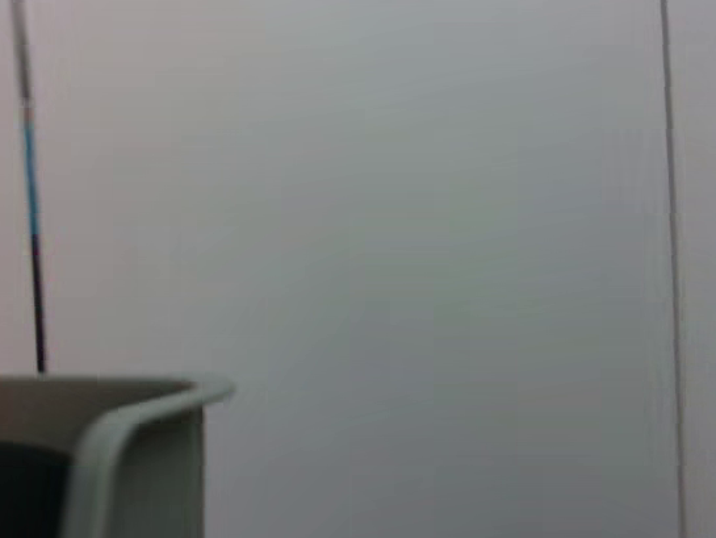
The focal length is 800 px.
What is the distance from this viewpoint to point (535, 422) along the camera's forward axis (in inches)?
22.13

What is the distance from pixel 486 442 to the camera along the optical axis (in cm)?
54.8

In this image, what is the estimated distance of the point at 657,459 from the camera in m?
0.602

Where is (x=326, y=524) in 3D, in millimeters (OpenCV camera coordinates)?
(-20, 160, 500)

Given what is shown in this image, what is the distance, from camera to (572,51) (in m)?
0.543

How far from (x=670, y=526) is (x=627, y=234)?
223 millimetres

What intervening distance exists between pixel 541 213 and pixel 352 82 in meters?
0.166

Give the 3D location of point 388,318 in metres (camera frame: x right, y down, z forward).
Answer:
(0.020, 0.032, 0.516)

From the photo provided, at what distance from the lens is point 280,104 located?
46.4 centimetres

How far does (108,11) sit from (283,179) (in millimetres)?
129

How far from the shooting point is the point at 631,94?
0.565 metres

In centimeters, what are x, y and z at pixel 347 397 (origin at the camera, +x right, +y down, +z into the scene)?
(-0.7, 8.2, 50.9)

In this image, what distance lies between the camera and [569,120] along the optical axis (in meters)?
0.550

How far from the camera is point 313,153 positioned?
0.477m

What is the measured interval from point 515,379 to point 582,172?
5.92 inches

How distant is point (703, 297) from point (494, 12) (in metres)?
0.264

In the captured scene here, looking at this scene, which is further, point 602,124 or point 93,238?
point 602,124

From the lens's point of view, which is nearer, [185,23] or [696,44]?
[185,23]

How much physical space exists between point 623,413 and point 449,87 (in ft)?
0.887

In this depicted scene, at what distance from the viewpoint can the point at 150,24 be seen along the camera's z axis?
422mm

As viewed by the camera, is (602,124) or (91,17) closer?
(91,17)
